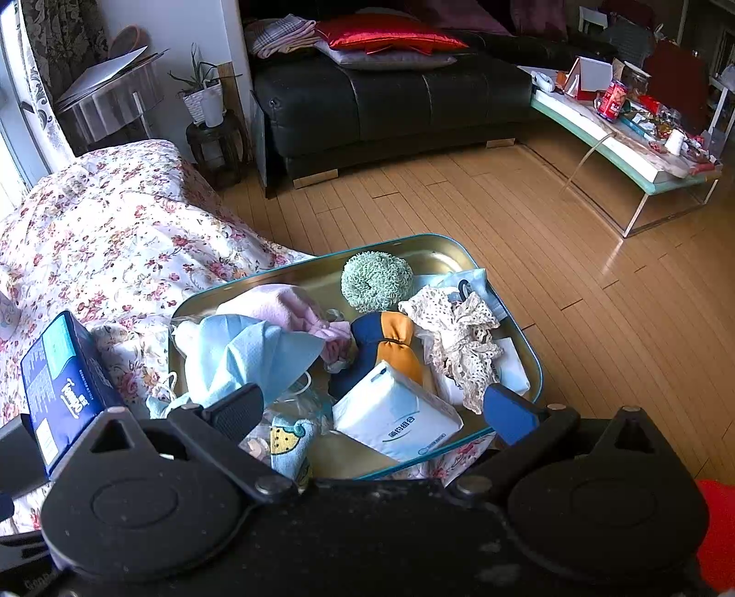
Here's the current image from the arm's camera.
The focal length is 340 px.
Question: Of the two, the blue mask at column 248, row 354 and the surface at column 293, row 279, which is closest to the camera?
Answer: the blue mask at column 248, row 354

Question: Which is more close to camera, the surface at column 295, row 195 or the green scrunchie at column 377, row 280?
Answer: the green scrunchie at column 377, row 280

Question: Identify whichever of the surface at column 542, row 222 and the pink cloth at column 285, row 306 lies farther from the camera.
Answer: the surface at column 542, row 222

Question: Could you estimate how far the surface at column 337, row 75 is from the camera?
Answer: 32.3 in

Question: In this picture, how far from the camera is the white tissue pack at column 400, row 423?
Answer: 7.8 in

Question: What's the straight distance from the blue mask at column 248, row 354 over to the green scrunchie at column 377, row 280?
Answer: 5.2 in

